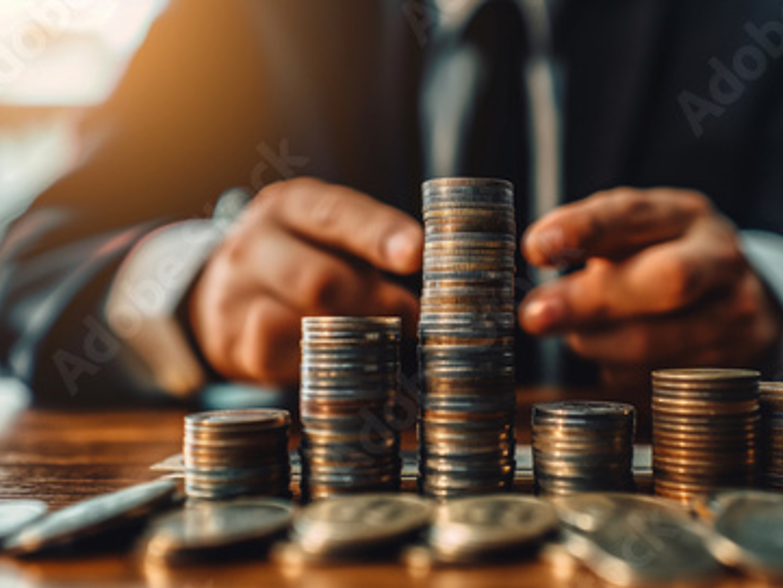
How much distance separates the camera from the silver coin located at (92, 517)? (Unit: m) That's 0.124 m.
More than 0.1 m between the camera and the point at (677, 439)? Yep.
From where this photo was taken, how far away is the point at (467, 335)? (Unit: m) Maybe 0.147 m.
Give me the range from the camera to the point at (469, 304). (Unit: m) It's about 0.149 m away.
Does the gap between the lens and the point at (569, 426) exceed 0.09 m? Yep.
